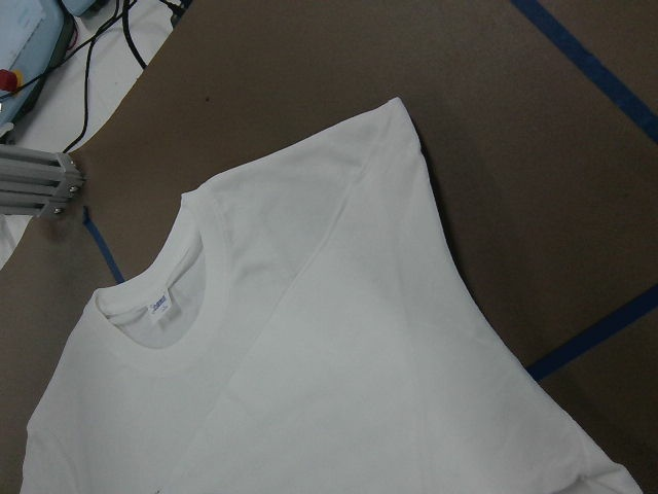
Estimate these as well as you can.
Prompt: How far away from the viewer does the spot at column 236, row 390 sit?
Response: I'd say 393 mm.

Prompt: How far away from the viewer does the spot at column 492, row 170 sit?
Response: I'd say 300 mm.

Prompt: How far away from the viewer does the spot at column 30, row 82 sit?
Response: I'd say 661 mm.

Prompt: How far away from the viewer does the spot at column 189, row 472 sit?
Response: I'd say 417 mm.

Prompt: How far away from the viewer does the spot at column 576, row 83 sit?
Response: I'd say 279 mm.

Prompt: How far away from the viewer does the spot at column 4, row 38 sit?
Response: I'd say 693 mm.

